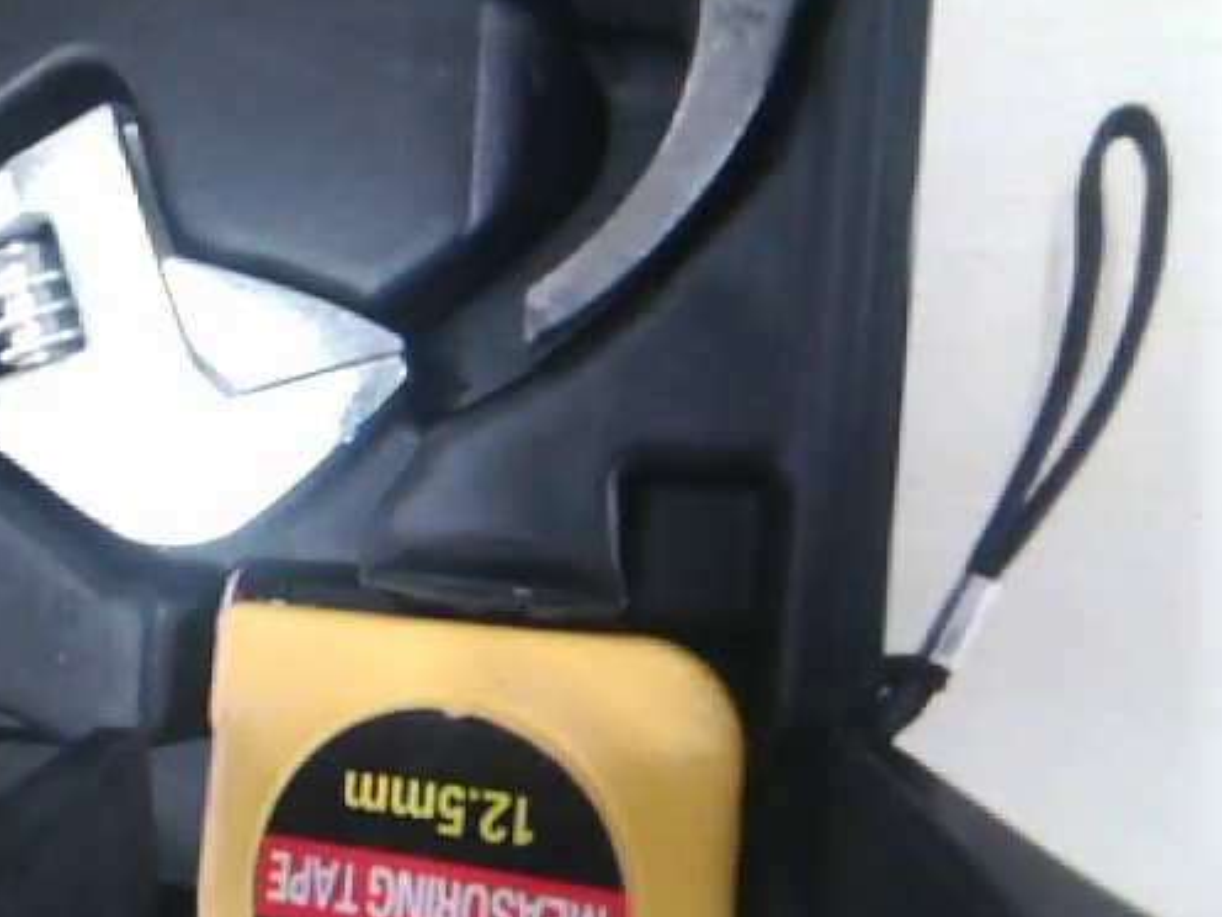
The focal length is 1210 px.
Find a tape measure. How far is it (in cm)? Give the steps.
Location: (471, 846)
Endpoints: (200, 873), (731, 909)
Size in pixels = √((731 − 200)² + (909 − 873)²) = 532 px
True size ≈ 5.7 cm
Depth = focal length × true size / size in pixels = 1210 × 5.7 / 532 = 13.0 cm
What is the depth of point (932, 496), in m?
0.151
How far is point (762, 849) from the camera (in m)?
0.127
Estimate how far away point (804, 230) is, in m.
0.127
